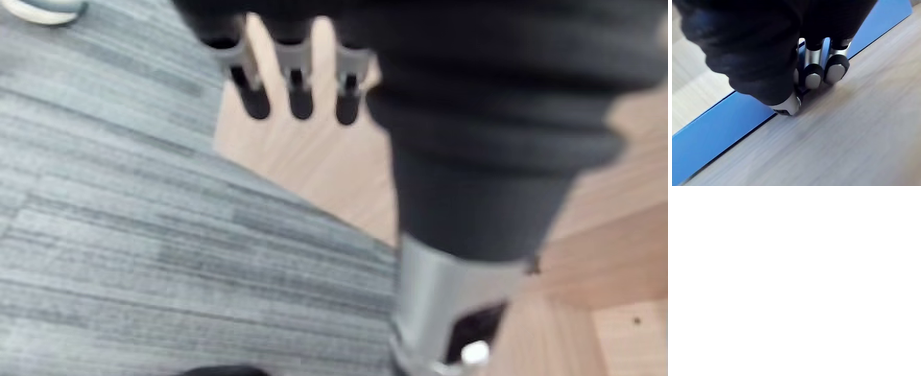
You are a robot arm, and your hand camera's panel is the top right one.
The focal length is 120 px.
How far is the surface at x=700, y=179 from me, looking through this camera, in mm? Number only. 120
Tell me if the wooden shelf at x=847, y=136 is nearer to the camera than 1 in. no
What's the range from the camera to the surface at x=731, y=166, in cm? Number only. 11.5
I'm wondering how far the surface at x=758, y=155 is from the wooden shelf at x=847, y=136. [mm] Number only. 75
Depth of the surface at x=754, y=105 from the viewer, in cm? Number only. 12.4
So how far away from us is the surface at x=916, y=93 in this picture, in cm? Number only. 6.2
